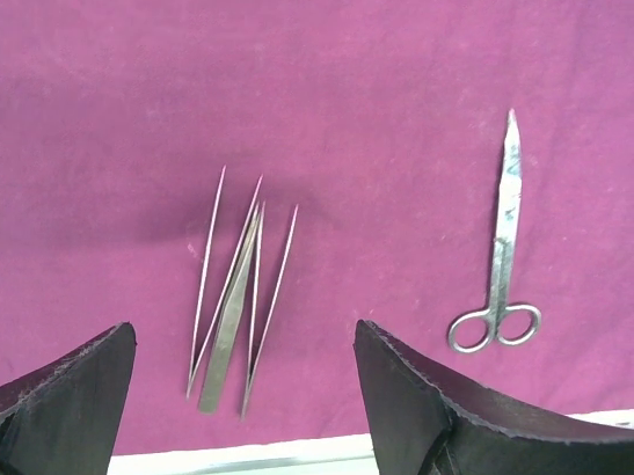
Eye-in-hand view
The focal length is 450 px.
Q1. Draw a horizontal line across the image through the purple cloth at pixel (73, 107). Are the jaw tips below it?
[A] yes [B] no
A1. [A] yes

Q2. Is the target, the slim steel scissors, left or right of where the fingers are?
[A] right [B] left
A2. [A] right

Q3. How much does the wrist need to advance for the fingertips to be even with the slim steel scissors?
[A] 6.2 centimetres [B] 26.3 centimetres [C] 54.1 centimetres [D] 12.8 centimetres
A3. [A] 6.2 centimetres

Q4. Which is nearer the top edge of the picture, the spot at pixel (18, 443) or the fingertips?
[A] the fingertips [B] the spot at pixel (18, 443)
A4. [A] the fingertips

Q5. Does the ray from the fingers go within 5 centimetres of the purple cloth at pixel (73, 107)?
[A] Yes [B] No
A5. [B] No

